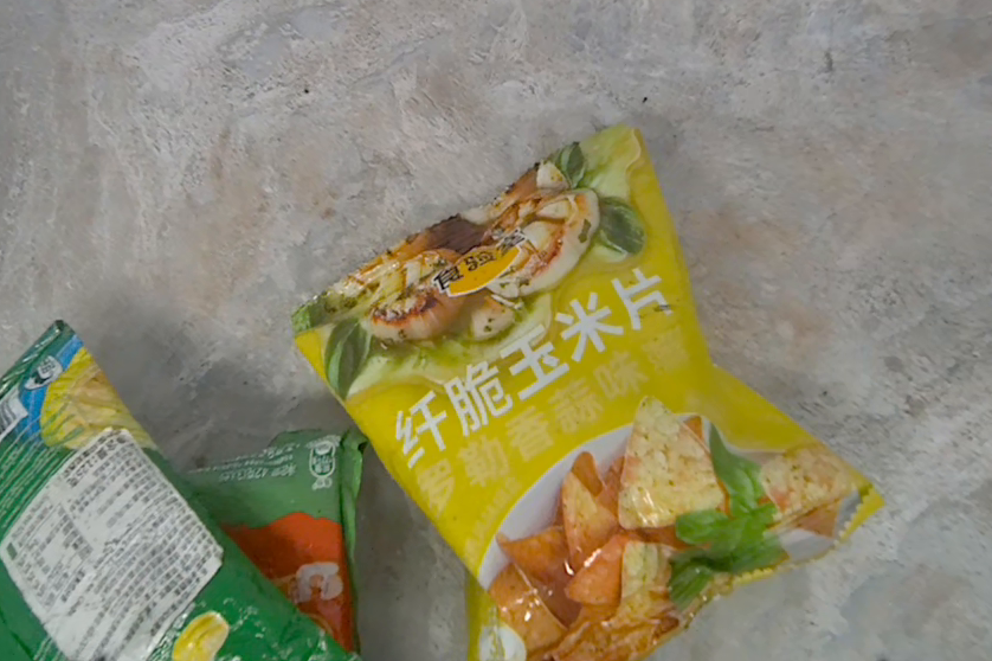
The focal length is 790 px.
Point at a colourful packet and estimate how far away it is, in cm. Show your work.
Position in the image: (604, 474)
Edges: (426, 231), (680, 628)
Span in pixels = sqrt((680 - 426)^2 + (628 - 231)^2) = 471 px
True span: about 13.4 cm
Distance from the camera = focal length * true span / span in pixels = 790 * 13.4 / 471 = 22.5 cm
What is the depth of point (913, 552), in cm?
23.9
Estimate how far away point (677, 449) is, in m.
0.210
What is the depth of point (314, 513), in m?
0.235
